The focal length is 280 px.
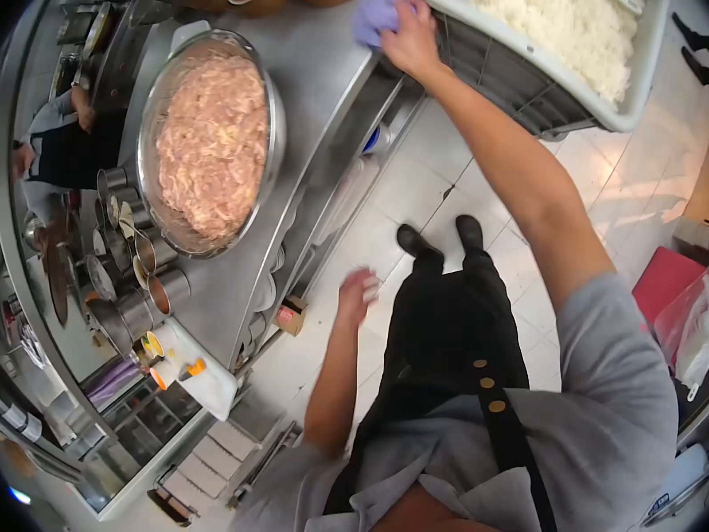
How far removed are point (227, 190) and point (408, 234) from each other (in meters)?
0.893

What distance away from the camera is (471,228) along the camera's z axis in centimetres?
104.7

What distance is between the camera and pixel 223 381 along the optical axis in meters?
0.744

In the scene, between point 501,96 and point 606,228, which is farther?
point 606,228

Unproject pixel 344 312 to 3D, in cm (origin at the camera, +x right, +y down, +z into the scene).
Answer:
(-2.0, 9.2, 53.9)

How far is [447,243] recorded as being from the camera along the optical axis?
1.222 metres

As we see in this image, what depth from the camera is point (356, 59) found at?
0.333 m

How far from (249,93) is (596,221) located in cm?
139.7

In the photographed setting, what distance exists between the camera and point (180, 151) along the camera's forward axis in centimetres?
38.4

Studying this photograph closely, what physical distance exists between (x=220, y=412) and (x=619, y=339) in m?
1.134

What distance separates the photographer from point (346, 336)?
20.01 inches

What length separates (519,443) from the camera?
0.150 meters

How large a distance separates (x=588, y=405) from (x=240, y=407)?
9.522 ft

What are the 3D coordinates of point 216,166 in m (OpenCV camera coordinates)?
(-0.221, -0.157, 0.377)

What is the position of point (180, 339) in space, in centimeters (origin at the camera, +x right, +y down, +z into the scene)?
(-56.2, 23.7, 73.2)

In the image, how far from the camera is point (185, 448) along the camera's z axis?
50.54 inches

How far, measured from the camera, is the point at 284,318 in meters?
1.275

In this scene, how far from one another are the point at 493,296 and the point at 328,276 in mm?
1014

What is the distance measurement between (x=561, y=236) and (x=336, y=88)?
37.6 cm
